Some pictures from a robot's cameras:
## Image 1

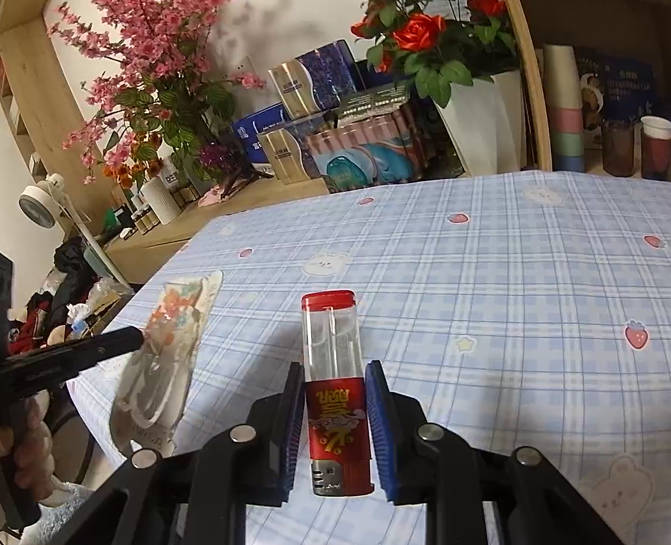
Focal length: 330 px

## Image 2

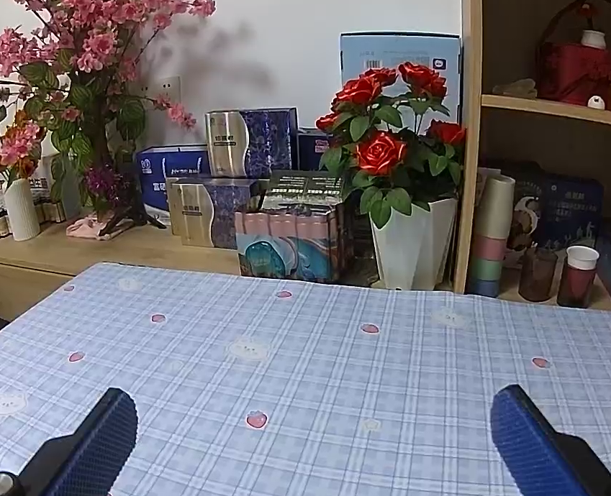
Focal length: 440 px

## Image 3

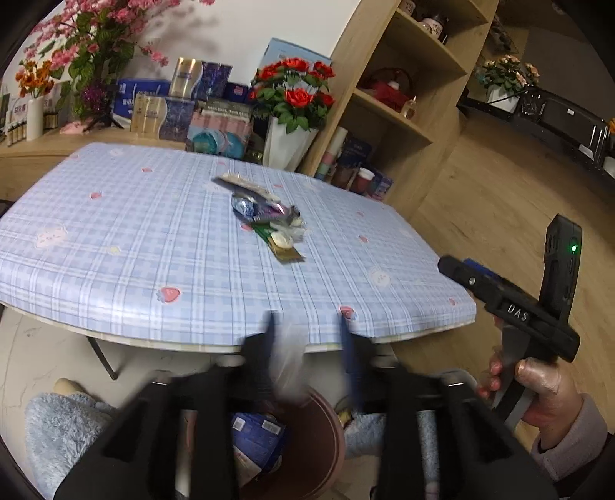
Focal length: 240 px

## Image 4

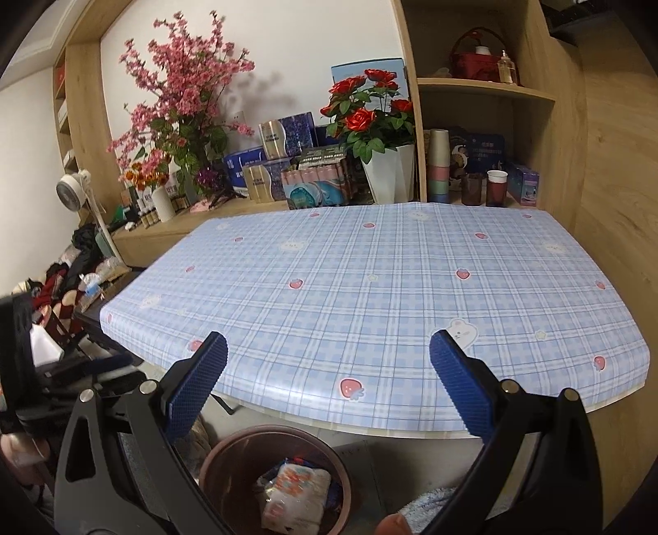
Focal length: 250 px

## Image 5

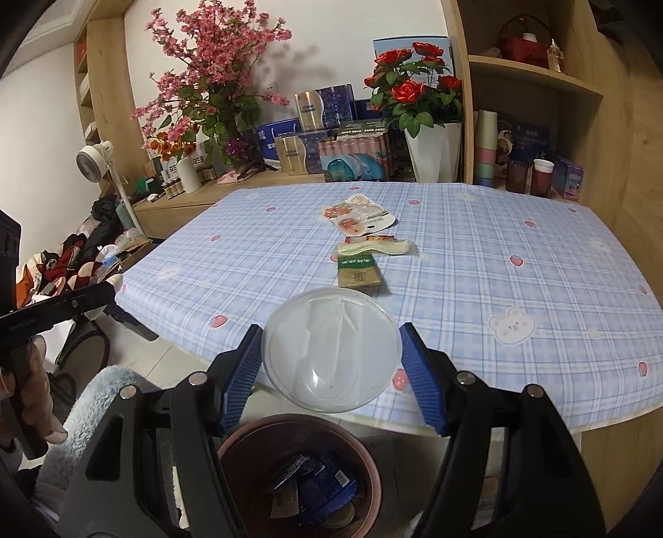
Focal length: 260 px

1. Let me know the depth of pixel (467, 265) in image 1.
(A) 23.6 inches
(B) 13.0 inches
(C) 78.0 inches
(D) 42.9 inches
B
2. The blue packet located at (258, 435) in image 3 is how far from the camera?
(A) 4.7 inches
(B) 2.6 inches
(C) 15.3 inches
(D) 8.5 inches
C
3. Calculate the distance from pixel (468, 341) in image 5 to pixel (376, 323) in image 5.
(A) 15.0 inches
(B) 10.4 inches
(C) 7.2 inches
C
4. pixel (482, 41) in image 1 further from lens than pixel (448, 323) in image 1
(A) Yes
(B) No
A
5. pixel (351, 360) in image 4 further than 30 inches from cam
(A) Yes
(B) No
B
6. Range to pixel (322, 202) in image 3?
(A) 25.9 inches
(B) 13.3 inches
A
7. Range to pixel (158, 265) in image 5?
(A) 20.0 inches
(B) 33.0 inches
A
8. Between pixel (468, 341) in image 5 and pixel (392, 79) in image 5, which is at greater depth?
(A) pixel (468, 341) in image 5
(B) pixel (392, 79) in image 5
B
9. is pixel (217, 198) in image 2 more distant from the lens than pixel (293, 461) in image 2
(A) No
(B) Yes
B
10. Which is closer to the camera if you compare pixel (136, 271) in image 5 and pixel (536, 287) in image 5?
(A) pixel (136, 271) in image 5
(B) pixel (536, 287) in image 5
B
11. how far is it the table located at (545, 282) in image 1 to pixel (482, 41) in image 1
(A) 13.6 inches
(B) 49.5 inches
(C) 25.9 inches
A
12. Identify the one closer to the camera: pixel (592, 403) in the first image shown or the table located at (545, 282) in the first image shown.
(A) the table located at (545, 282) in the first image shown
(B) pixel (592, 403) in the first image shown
B
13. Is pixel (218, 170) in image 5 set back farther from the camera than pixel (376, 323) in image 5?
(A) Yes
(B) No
A
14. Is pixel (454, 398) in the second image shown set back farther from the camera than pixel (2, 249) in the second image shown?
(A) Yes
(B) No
B
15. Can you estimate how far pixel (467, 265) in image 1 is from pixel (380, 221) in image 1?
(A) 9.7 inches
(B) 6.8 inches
B
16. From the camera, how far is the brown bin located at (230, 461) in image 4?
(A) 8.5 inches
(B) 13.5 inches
B
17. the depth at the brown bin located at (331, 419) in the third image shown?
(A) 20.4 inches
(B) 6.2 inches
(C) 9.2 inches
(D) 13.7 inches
D
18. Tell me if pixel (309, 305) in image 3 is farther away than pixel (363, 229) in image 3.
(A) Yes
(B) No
B
